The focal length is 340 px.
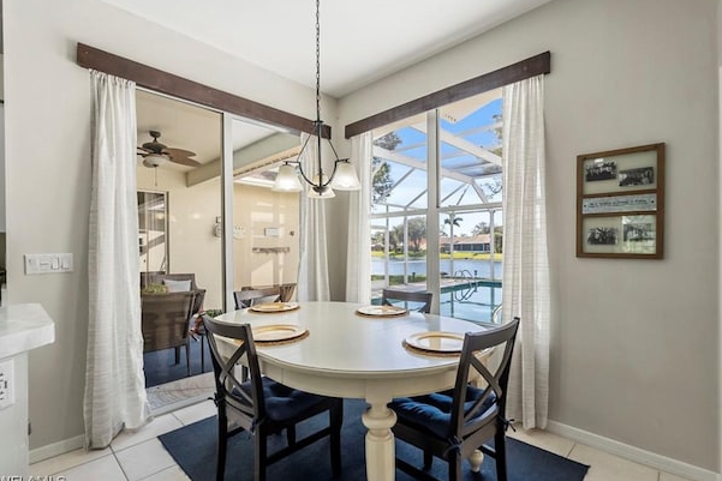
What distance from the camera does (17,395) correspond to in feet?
2.99

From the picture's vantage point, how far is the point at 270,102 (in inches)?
131

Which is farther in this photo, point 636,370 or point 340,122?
point 340,122

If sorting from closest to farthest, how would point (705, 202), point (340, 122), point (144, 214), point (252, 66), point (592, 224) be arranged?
1. point (705, 202)
2. point (592, 224)
3. point (144, 214)
4. point (252, 66)
5. point (340, 122)

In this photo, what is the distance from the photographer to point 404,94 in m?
3.27

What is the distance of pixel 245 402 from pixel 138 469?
925 mm

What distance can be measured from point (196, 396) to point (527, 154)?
126 inches

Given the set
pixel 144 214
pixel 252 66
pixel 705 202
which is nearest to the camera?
pixel 705 202

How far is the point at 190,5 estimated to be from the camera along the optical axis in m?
2.41

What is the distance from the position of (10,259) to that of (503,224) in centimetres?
314

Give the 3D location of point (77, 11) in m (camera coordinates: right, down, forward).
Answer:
(-1.85, -1.50, 2.27)

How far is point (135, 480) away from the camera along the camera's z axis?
1889mm

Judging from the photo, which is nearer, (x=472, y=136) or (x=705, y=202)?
(x=705, y=202)

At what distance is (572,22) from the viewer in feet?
7.33

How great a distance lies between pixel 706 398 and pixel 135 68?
13.4 ft

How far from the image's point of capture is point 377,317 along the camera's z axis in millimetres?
2225

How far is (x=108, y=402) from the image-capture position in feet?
7.35

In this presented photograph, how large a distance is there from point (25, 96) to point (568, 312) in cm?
366

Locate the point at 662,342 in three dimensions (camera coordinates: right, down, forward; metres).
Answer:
(1.72, 0.58, 1.91)

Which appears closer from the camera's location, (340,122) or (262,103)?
(262,103)

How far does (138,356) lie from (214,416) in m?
0.70

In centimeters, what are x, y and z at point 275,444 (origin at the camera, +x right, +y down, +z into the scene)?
(-55, 131, 221)

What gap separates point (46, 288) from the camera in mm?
2142
